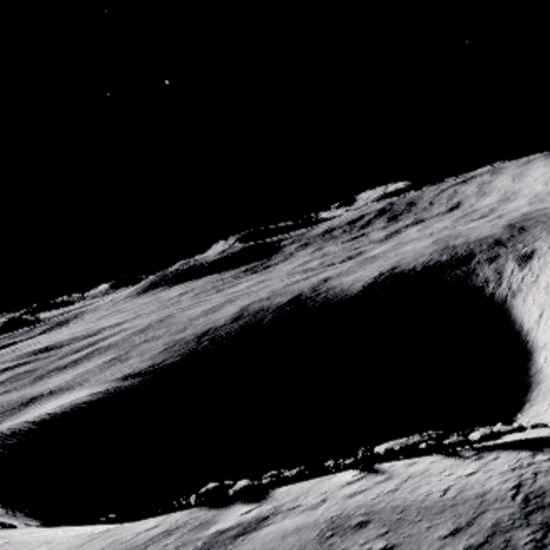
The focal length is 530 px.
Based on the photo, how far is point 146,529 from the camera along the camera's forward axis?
824 inches

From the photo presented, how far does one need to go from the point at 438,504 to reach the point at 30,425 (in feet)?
231

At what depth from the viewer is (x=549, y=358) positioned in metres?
66.4

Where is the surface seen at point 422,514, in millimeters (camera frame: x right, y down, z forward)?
(4187, 6617, 14913)

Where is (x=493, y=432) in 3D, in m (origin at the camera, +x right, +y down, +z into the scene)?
(7.93, 5.61, 18.68)

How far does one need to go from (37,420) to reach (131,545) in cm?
6376

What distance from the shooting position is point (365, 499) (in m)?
16.9

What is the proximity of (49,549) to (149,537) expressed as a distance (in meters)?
4.89

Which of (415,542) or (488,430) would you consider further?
(488,430)

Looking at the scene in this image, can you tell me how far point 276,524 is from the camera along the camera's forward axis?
56.1ft

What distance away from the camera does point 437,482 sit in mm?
16640

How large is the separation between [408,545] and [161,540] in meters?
9.10

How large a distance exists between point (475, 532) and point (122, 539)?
42.5ft

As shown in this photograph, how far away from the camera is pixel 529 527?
12947 millimetres

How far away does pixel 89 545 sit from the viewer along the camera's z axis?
69.2ft

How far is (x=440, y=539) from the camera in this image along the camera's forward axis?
13.6m

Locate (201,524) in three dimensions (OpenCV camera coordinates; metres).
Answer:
(-2.35, 8.52, 19.49)

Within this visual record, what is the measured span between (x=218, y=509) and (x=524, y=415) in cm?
5064

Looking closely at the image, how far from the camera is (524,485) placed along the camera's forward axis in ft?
48.2
